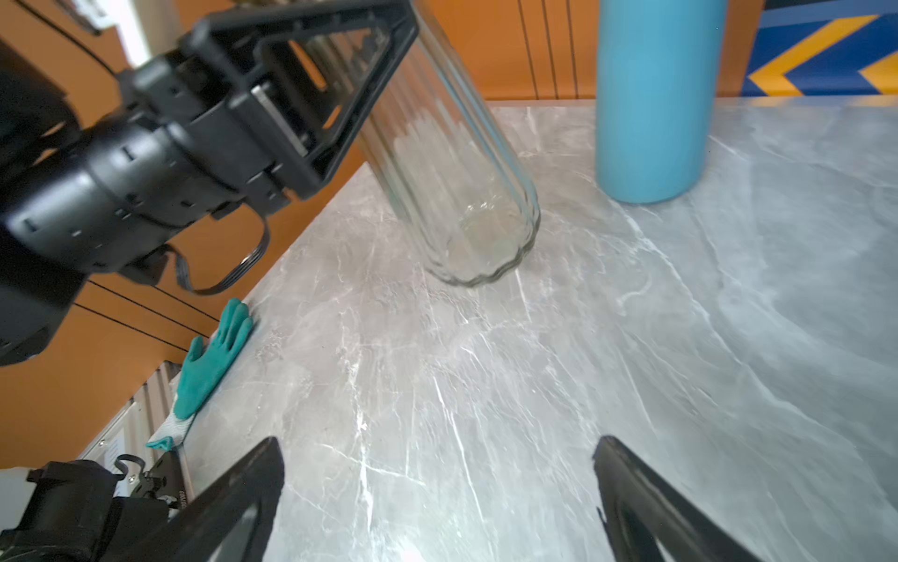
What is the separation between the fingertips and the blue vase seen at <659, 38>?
29.6 centimeters
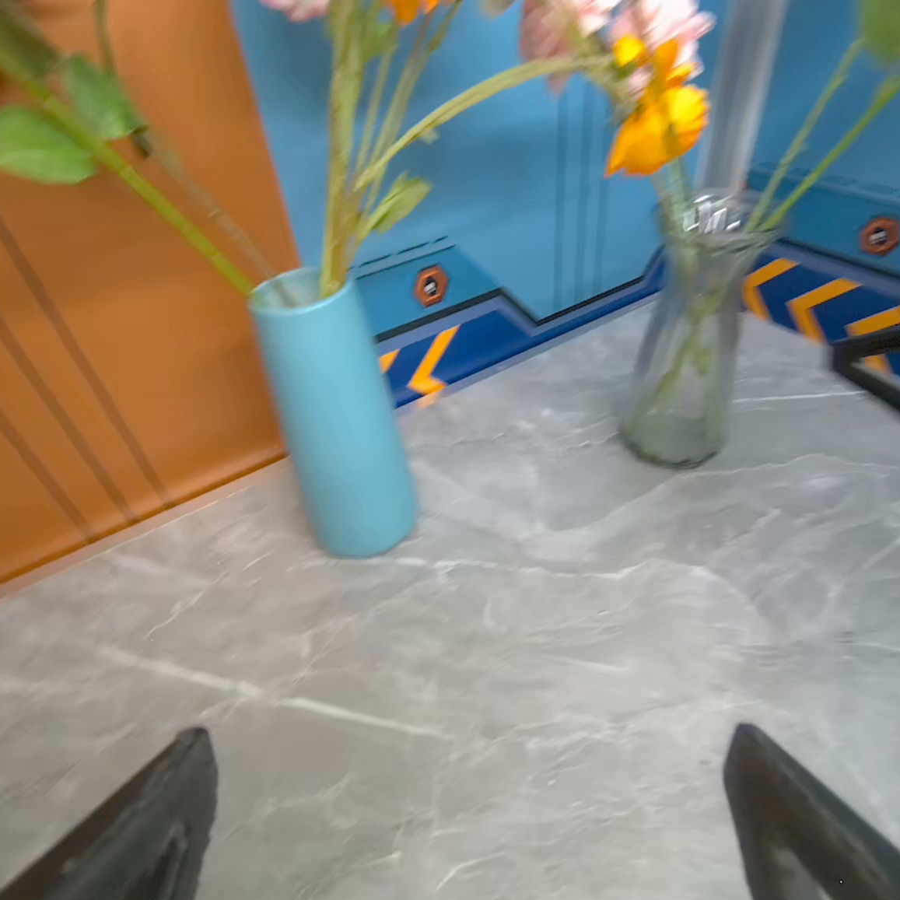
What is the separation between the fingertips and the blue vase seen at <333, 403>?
30.5 centimeters
